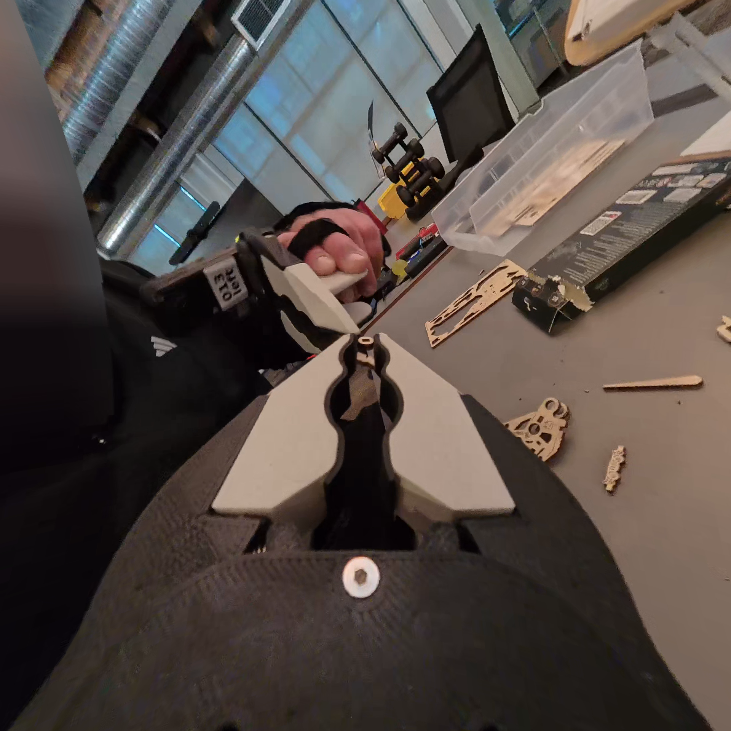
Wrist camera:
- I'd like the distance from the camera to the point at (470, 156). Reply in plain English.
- The depth is 108.5cm.
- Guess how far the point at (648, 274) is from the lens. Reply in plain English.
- Roughly 28.2cm from the viewpoint.
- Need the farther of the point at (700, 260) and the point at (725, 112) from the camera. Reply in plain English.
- The point at (725, 112) lies farther out.
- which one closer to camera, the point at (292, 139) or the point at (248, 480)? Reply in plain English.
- Closer: the point at (248, 480)
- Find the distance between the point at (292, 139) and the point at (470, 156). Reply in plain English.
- They're about 442.6cm apart.
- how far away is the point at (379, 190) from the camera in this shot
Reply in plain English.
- Maybe 480.7cm.
